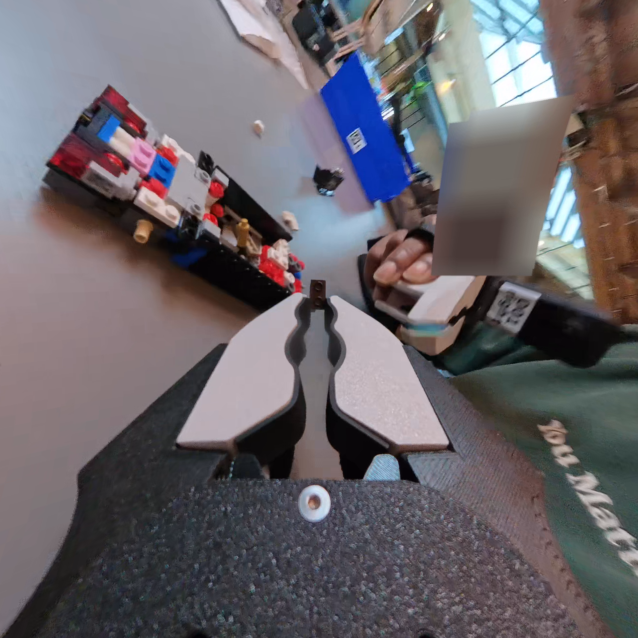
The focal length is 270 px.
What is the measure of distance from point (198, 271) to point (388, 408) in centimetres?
11.3

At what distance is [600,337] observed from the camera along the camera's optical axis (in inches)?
7.26

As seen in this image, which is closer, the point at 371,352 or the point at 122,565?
the point at 122,565

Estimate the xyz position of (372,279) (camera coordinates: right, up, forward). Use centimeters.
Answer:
(5.0, 3.7, 25.3)

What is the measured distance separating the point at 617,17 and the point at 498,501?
5858mm

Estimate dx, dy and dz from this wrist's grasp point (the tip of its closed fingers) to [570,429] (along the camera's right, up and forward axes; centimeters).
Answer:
(21.4, -10.3, 8.3)

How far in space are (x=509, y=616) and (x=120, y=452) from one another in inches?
2.98

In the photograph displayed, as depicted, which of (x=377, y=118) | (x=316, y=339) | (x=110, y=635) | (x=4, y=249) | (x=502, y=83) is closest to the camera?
(x=110, y=635)

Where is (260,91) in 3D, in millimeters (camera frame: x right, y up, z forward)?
(-67, 259, 305)

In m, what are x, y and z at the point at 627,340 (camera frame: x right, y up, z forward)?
(0.317, -0.022, 0.275)

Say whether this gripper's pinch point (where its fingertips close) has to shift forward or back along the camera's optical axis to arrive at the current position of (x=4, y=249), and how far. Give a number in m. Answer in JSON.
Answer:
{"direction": "back", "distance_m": 0.062}

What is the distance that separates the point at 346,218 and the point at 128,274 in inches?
14.80

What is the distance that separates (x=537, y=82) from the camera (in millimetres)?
4373

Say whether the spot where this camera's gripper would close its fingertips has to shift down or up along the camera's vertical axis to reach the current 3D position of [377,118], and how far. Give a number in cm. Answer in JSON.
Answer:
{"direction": "up", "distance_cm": 42.8}

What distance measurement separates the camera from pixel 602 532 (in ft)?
0.572

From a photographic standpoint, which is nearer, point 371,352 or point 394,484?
point 394,484

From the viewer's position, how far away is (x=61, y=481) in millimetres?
75

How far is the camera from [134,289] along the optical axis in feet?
0.362

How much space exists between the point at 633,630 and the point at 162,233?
313 mm

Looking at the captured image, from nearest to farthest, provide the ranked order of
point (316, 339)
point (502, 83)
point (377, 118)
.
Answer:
1. point (316, 339)
2. point (377, 118)
3. point (502, 83)

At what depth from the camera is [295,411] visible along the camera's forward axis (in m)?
0.073

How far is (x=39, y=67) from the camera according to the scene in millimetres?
108

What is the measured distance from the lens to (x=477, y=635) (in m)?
0.036

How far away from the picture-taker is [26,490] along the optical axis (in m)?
0.069

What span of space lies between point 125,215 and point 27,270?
3.8 centimetres

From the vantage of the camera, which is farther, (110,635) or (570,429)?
(570,429)

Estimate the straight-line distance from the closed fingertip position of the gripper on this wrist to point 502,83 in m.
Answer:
7.288
